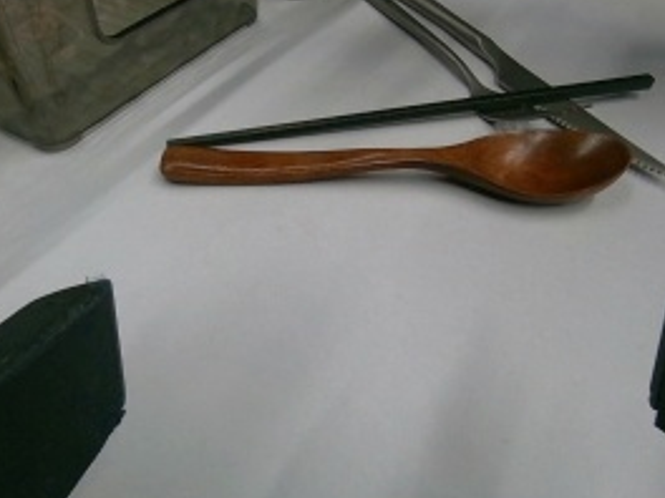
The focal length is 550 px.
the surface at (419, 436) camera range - 15 cm
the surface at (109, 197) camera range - 21 cm
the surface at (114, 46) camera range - 22 cm
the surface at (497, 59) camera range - 29 cm
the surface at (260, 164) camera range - 21 cm
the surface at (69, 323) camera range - 7 cm
